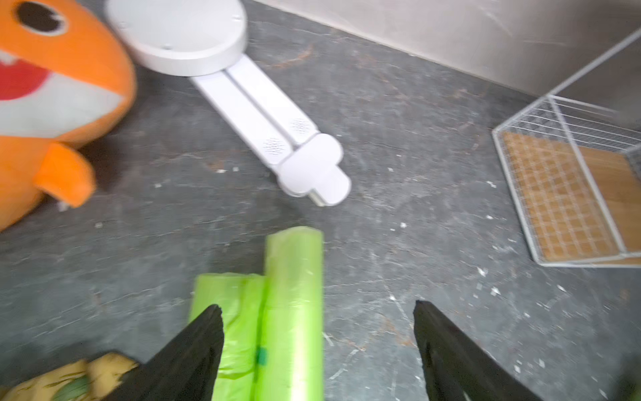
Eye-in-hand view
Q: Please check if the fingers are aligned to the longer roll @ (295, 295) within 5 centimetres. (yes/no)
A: No.
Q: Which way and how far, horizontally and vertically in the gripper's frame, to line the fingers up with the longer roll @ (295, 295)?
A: 1.9 centimetres left, 6.2 centimetres down.
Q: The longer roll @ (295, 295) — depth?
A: 17.9 centimetres.
